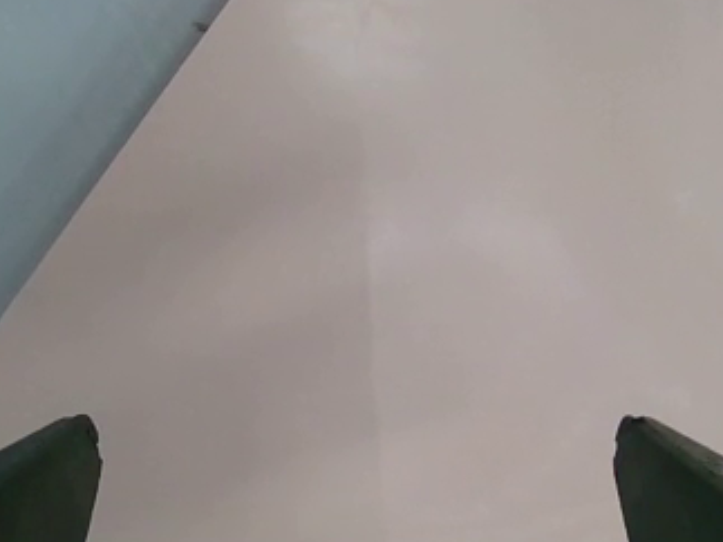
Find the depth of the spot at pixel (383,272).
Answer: Around 26.9 cm.
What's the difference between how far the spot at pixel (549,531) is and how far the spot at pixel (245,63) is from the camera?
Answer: 4.6 cm farther.
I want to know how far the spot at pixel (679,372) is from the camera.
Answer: 28.8 cm or so.
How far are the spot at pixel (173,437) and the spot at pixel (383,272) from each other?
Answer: About 8.4 cm.
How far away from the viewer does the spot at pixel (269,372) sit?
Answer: I'd estimate 27.2 cm.
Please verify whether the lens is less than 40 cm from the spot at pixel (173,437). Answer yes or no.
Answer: Yes
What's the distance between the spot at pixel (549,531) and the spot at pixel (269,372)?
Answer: My estimate is 11.2 cm.
